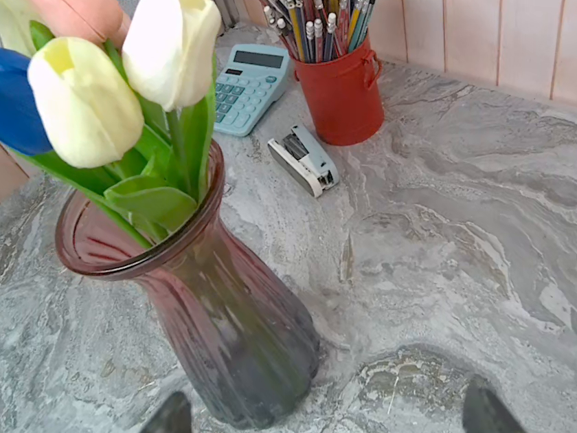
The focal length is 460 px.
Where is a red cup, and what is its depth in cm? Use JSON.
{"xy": [339, 97], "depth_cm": 53.0}
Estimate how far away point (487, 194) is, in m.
0.471
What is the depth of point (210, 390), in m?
0.323
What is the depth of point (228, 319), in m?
0.293
